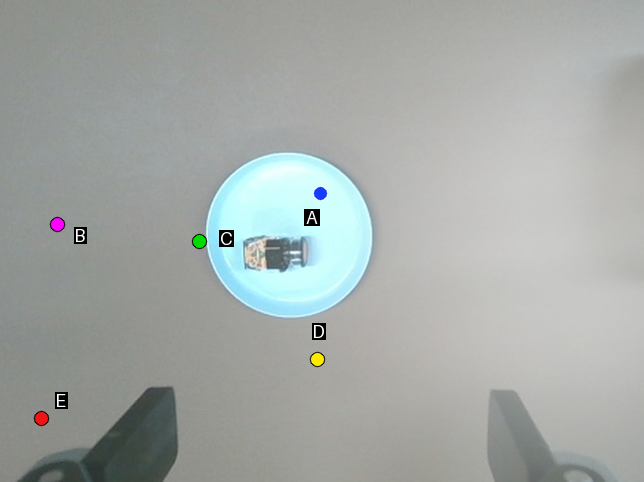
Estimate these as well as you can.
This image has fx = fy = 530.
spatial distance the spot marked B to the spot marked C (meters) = 0.165
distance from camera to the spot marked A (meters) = 0.597
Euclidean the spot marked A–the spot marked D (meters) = 0.197
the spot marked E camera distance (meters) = 0.676
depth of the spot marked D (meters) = 0.632
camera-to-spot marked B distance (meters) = 0.638
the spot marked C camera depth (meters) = 0.625
